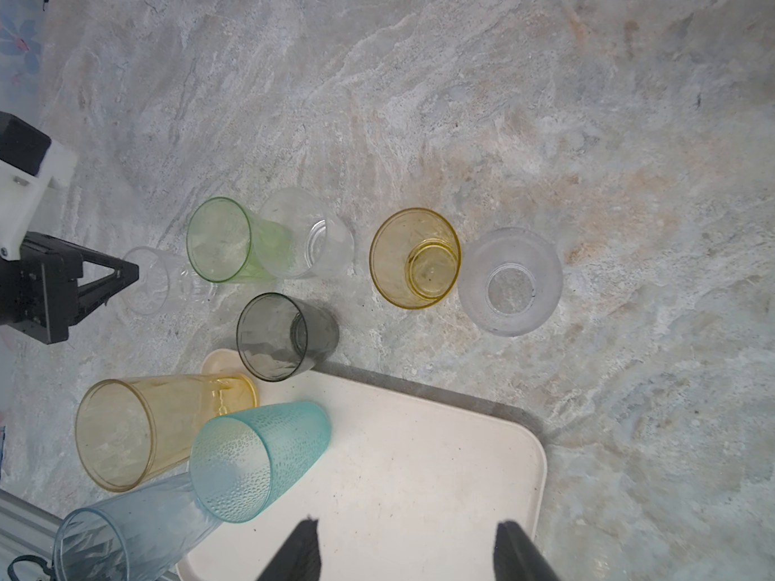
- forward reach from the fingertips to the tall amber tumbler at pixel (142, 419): 171 mm
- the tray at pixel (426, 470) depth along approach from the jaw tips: 214 mm
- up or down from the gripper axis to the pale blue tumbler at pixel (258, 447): down
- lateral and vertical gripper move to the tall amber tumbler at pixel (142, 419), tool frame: left: 214 mm and down: 105 mm
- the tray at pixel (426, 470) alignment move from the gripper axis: right: 11 mm and down: 199 mm
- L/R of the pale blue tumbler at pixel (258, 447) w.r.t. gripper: left
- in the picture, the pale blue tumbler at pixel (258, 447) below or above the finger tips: above
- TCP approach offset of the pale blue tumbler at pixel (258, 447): 160 mm
